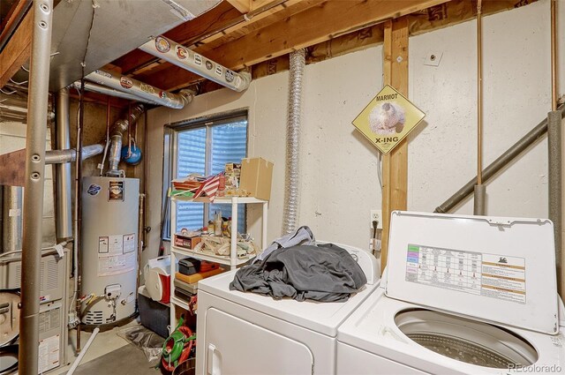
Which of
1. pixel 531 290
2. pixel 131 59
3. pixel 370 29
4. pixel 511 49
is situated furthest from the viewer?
pixel 131 59

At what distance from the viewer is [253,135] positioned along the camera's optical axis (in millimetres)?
2348

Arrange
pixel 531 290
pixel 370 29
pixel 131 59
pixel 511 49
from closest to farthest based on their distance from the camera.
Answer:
pixel 531 290
pixel 511 49
pixel 370 29
pixel 131 59

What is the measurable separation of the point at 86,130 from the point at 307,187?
270 centimetres

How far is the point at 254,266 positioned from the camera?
4.59 ft

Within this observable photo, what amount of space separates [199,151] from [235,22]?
1.53 m

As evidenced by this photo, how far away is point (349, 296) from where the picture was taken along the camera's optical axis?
1248 mm

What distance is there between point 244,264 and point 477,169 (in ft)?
5.27

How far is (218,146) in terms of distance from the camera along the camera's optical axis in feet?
9.18

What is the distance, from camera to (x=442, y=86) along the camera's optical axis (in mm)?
1541

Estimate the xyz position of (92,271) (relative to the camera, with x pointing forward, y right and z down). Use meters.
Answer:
(2.51, -1.82, 0.80)

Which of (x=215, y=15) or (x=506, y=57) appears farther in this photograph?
(x=215, y=15)

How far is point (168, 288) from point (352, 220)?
65.5 inches

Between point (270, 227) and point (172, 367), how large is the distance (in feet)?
4.00

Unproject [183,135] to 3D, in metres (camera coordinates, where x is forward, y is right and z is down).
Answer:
(3.13, -1.19, -0.62)

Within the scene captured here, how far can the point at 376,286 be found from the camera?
1438 mm

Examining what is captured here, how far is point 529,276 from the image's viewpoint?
1063 millimetres

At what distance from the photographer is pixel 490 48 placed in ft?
4.69

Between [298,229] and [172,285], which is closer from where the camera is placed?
[298,229]

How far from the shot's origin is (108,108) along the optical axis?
3.08 metres

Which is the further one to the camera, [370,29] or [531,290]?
[370,29]

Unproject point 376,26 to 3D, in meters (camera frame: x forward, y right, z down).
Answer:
(1.77, 0.63, -1.09)

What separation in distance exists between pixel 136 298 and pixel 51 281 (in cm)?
98
